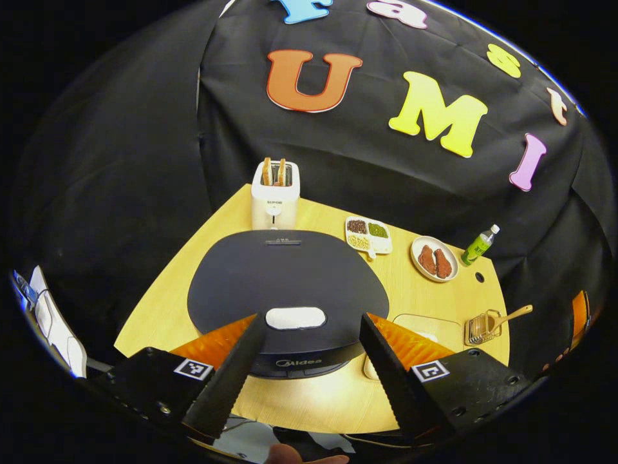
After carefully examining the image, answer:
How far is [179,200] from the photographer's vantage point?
2.424 ft

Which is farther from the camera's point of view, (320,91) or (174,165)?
(174,165)

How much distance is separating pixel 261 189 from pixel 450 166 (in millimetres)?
645

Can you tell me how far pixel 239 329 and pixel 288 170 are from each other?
520 mm

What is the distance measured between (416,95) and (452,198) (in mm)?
456

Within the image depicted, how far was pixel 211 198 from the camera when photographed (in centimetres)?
88.5

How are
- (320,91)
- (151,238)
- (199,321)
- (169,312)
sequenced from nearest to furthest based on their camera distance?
(199,321)
(169,312)
(320,91)
(151,238)

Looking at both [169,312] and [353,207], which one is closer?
[169,312]

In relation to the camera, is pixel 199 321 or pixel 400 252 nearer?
pixel 199 321

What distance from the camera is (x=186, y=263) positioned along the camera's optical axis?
0.42 meters

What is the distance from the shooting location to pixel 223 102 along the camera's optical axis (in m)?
0.56

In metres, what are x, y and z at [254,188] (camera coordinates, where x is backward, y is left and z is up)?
(-0.451, 0.126, 0.113)

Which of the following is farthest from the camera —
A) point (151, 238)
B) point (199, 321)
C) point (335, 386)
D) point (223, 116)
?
point (151, 238)

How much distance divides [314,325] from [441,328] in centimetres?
41.8

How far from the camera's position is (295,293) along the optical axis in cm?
19.6

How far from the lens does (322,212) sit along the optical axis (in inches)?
26.06

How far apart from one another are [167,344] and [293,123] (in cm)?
77.2

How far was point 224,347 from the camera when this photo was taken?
95mm

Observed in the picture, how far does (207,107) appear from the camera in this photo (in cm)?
57.7

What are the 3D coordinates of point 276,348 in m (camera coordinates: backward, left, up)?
(-0.137, 0.027, -0.104)

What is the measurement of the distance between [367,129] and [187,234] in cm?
91.6

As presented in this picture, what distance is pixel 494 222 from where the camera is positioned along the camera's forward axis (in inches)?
24.21

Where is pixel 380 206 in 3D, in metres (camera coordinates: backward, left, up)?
(-0.757, -0.277, 0.113)
